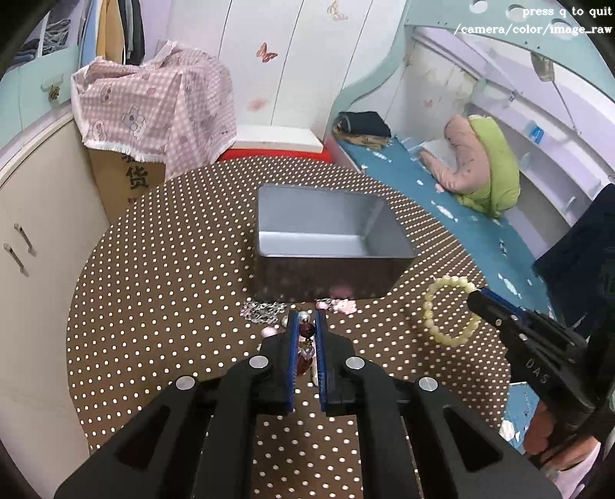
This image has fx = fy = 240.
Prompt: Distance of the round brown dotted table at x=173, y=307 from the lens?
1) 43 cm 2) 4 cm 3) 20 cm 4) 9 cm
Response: 3

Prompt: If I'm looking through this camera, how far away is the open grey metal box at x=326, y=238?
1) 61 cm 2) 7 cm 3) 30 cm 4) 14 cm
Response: 3

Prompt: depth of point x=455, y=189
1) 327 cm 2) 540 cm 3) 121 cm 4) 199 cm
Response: 3

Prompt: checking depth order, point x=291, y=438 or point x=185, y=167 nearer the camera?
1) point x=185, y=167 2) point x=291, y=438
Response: 2

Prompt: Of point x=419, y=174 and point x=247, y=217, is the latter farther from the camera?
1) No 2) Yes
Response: 1

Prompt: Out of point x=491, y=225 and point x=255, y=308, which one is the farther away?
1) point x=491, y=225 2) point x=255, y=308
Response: 1

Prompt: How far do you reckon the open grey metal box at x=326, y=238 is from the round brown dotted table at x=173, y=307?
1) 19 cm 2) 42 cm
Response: 1

